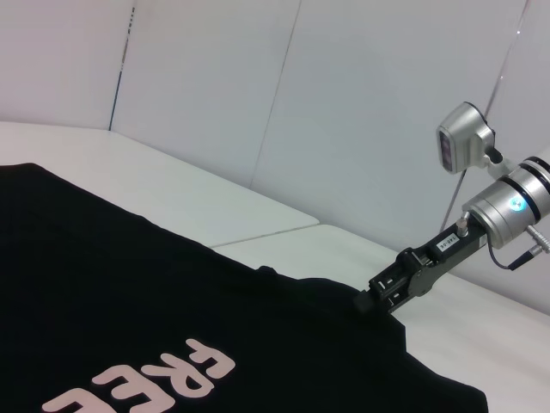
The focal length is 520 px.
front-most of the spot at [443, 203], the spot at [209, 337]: The spot at [209, 337].
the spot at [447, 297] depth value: 73.7cm.
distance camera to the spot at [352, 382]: 43.7cm.
